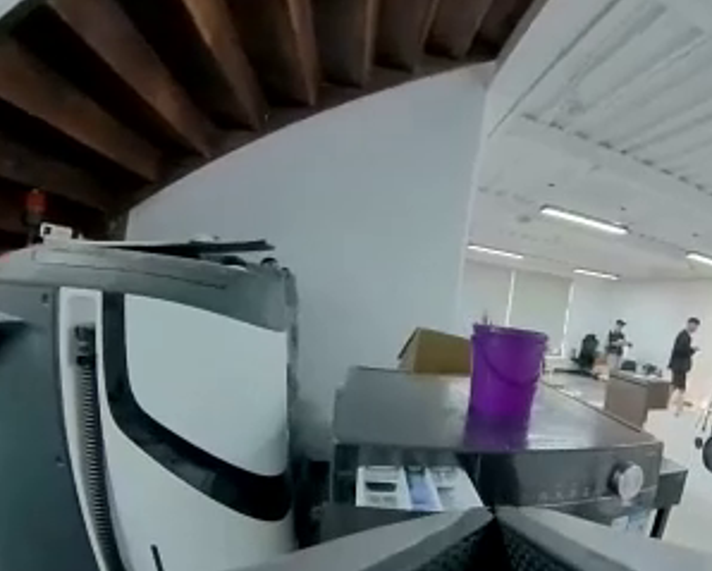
depth at the spot at [369, 192]: 1.90 m
distant one of the spot at [421, 359], the drawer @ [400, 486]: the spot at [421, 359]
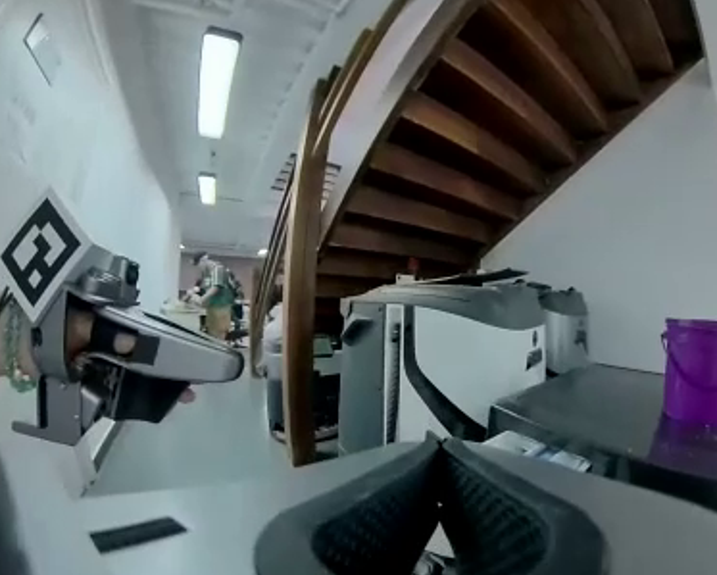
depth at the wooden staircase @ [468, 100]: 1.13 m
distant one of the spot at [396, 102], the spot at [691, 416]: the spot at [396, 102]
